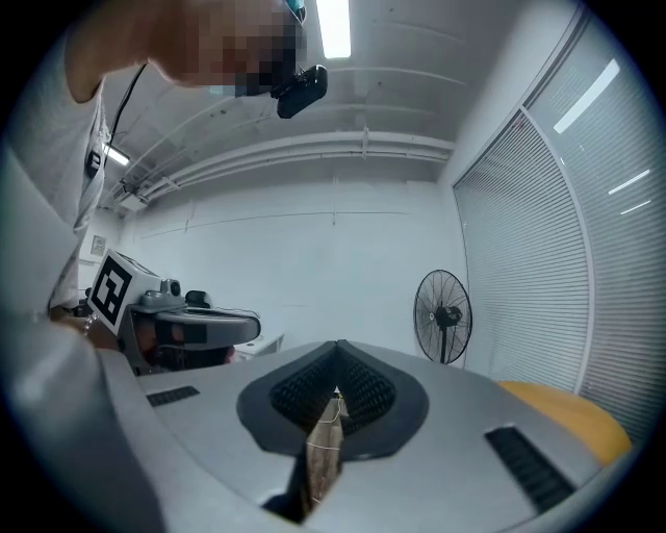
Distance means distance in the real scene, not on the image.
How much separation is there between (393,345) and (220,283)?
2.391m

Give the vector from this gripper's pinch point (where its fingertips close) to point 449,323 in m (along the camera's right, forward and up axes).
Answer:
(0.999, 1.037, -0.447)

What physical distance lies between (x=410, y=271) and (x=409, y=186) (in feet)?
3.652

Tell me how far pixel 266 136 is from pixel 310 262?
86.20 inches

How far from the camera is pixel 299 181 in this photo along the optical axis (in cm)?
201.5

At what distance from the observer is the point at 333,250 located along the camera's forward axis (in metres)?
1.821

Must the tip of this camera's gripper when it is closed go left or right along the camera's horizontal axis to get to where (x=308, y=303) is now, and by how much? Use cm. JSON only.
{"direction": "left", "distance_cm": 29.0}

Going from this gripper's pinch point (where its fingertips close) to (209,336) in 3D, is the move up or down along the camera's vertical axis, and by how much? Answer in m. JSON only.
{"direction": "down", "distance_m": 0.020}

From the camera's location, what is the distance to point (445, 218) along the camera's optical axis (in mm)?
1664

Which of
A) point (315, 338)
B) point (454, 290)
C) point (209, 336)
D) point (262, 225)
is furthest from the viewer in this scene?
point (262, 225)

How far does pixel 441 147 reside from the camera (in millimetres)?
1297

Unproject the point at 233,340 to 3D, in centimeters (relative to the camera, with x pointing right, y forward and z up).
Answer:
(-10.8, 14.3, -8.1)

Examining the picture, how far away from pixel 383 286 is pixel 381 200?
1.064 m

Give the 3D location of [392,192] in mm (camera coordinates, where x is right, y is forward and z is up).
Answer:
(750, 1847, 944)

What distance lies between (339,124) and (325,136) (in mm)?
905

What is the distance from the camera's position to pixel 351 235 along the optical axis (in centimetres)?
182.3

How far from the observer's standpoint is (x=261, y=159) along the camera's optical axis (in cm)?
161.7

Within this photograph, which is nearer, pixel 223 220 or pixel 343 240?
pixel 343 240

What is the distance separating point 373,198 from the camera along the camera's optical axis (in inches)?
73.28

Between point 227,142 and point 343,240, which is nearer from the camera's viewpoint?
point 343,240

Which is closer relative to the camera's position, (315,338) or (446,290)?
(446,290)

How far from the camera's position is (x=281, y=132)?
196.9 cm

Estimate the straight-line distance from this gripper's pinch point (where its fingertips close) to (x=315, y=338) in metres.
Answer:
1.800

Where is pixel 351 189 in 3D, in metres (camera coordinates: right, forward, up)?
(0.217, 1.910, 0.975)

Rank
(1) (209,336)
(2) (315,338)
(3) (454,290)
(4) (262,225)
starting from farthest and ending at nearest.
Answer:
1. (4) (262,225)
2. (2) (315,338)
3. (3) (454,290)
4. (1) (209,336)

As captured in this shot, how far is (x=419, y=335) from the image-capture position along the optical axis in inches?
54.39

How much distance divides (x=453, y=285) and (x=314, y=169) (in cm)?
219.2
